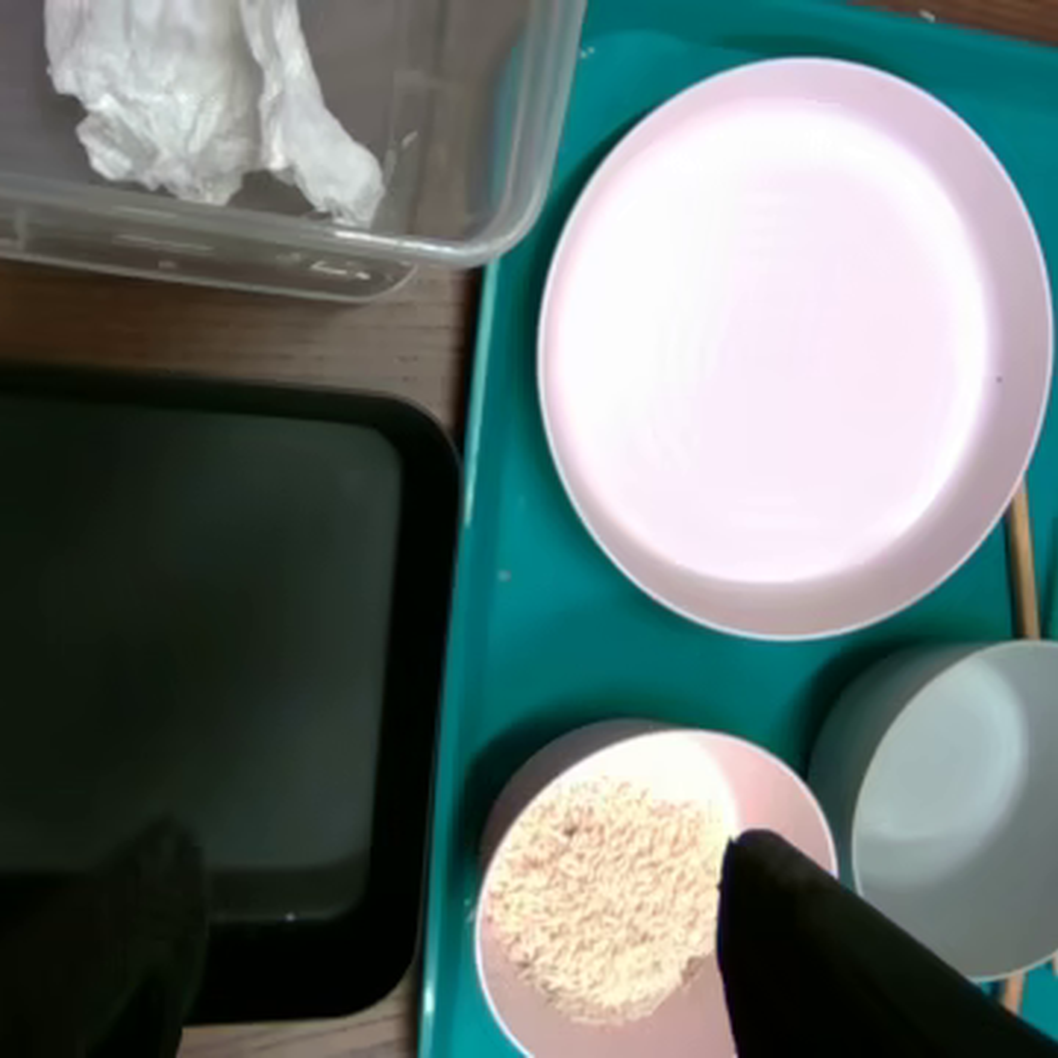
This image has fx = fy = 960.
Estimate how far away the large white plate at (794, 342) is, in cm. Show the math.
Actual size: about 18.7 cm
Edge pixels: (794, 60), (794, 636)
Size in pixels = 636 - 60 = 576 px
Depth = focal length * actual size / size in pixels = 960 * 18.7 / 576 = 31.2 cm
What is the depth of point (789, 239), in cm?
32.2
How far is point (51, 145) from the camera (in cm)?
26.7
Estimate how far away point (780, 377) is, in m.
0.328
